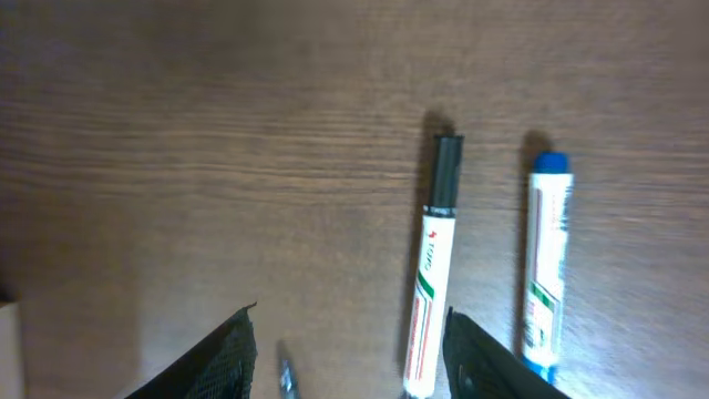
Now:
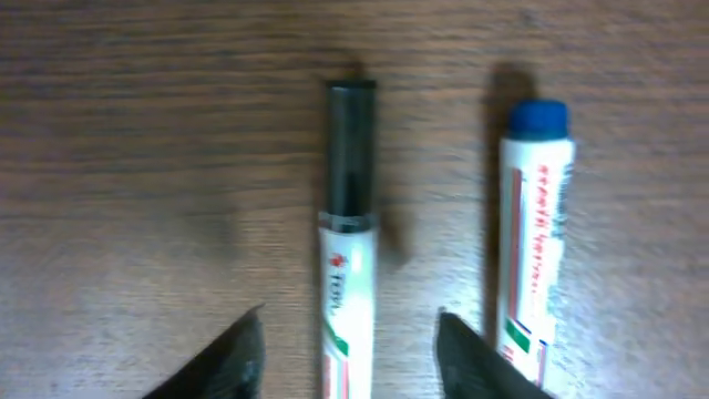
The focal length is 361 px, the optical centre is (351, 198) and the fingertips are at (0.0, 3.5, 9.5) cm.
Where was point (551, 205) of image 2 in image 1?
[558, 211]
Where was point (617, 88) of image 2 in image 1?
[596, 149]
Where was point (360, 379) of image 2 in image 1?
[438, 316]
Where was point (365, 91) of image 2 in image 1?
[458, 141]
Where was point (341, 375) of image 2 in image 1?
[426, 310]
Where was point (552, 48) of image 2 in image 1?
[559, 125]
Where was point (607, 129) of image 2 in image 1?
[592, 172]
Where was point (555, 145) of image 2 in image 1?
[561, 177]
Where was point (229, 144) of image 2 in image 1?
[372, 165]
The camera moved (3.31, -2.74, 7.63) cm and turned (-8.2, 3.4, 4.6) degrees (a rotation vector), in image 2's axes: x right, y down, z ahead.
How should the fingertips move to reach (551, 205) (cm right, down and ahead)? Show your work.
Same point in image 1: (558, 211)
Lens distortion: small
Corrected for the turn = (558, 211) rotated by (8.2, -3.4, -4.6) degrees = (530, 144)
Shift in y = 144 - 205 = -61 px
Pixels from centre = 144 - 198 = -54 px
Depth = (focal length * move down - pixels from centre * move ahead) / shift = (361 * (-2.74) - (-54) * 7.63) / (-61) = (-989.14 - (-412.02)) / (-61) = -577.12 / (-61) = 9.5 cm
Right of the camera = (x - centre x) * depth / focal length = (551 - 351) * 9.5 / 361 = 5.3 cm
Down from the camera = (y - centre y) * depth / focal length = (205 - 198) * 9.5 / 361 = 0.2 cm
From the fingertips = (right, down, depth) - fingertips = (5.3, 0.2, 9.5) - (0.0, 3.5, 9.5) = (5.3, -3.3, 0.0) cm
Is that point where the fingertips would close? no
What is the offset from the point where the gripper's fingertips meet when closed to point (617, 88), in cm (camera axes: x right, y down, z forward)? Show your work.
Same point in image 1: (596, 149)
Lens distortion: small
Corrected for the turn = (596, 149) rotated by (8.2, -3.4, -4.6) degrees = (567, 79)
Shift in x = 567 - 617 = -50 px
Pixels from centre = 567 - 351 = 216 px
Depth = (focal length * move right - pixels from centre * move ahead) / shift = (361 * 3.31 - 216 * 7.63) / (-50) = (1194.91 - 1648.08) / (-50) = -453.17 / (-50) = 9.1 cm
Right of the camera = (x - centre x) * depth / focal length = (617 - 351) * 9.1 / 361 = 6.7 cm
Down from the camera = (y - centre y) * depth / focal length = (88 - 198) * 9.1 / 361 = -2.8 cm
From the fingertips = (right, down, depth) - fingertips = (6.7, -2.8, 9.1) - (0.0, 3.5, 9.5) = (6.7, -6.3, -0.4) cm
Is that point where the fingertips would close? no
